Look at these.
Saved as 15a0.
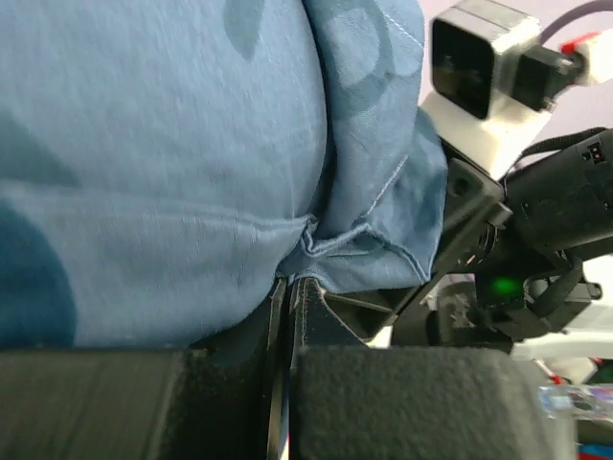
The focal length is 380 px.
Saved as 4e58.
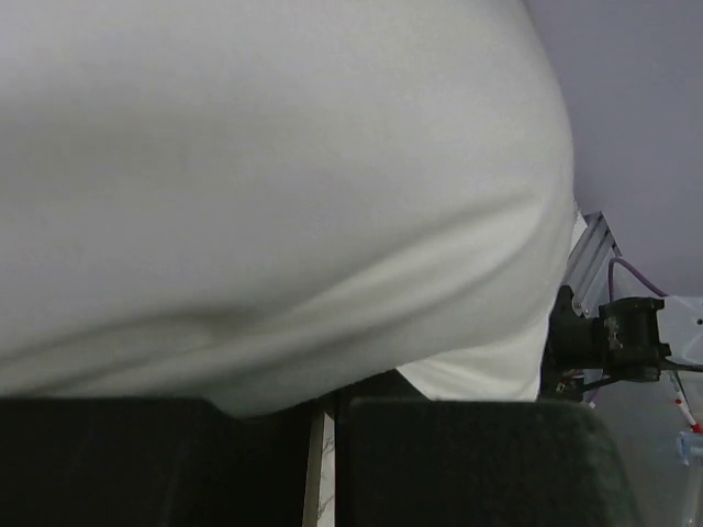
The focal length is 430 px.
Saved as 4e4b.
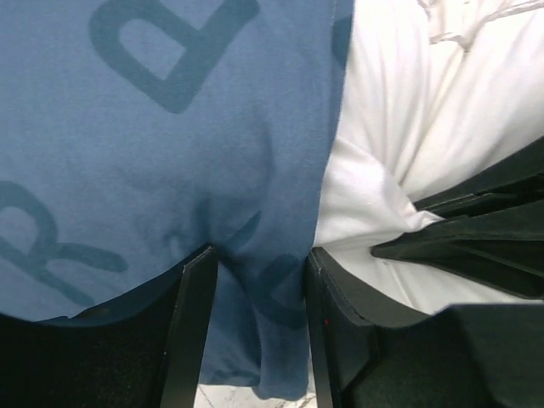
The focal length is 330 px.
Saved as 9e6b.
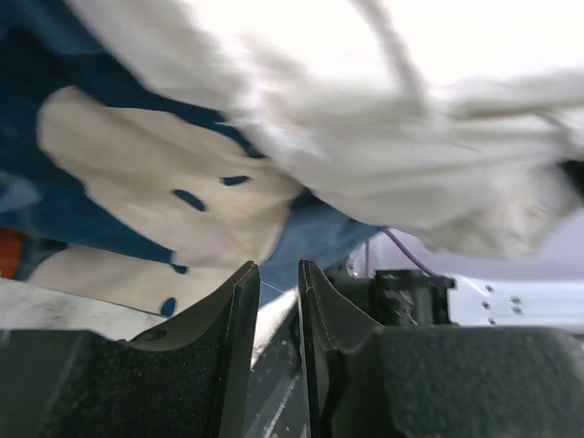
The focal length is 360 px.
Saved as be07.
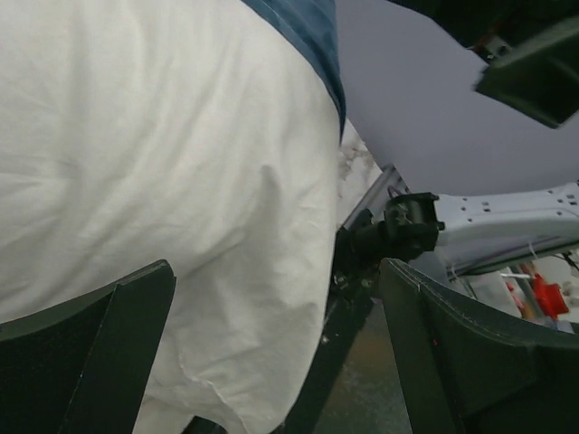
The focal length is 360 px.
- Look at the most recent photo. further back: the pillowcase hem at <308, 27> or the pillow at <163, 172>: pillowcase hem
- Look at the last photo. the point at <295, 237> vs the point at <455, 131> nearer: point at <295, 237>
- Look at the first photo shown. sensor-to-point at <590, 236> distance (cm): 20
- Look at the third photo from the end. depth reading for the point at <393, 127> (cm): 15
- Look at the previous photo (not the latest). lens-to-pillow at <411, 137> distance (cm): 12
